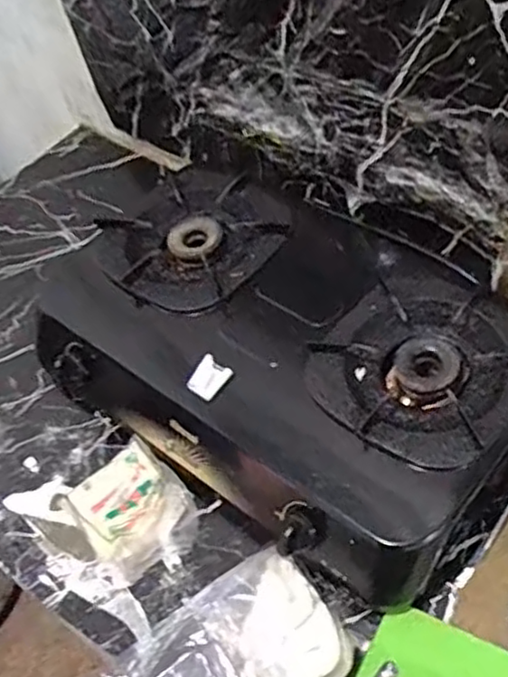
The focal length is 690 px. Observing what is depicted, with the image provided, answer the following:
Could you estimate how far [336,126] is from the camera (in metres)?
0.865

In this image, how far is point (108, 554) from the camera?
2.455 feet

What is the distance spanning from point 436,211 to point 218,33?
0.349 m

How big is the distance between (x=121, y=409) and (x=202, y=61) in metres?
0.476

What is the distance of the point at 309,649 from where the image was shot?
635 millimetres

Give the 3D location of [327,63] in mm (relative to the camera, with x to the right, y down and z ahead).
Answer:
(87, -301, 814)

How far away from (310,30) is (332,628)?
0.638 m

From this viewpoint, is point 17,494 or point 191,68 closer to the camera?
point 17,494

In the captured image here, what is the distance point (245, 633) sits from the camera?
66.2 cm

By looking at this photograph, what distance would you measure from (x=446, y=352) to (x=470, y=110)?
0.243 m

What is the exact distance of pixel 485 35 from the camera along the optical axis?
2.129 feet

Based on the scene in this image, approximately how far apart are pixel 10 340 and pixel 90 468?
28.0cm

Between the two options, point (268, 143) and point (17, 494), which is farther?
point (268, 143)

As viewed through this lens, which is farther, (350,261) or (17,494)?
(350,261)

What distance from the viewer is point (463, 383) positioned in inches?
28.04

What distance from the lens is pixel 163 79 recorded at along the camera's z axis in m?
1.080

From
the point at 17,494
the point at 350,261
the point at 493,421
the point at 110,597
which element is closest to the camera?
the point at 493,421

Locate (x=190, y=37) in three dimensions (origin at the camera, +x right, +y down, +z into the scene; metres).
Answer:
(-0.075, -0.381, 0.972)

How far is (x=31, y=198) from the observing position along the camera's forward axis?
1.300m

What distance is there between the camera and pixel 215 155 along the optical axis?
1107 millimetres

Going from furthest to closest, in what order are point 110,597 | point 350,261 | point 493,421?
point 350,261
point 110,597
point 493,421

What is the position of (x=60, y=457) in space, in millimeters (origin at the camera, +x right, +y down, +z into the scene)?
(-237, 155, 893)

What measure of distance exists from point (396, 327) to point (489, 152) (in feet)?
0.669
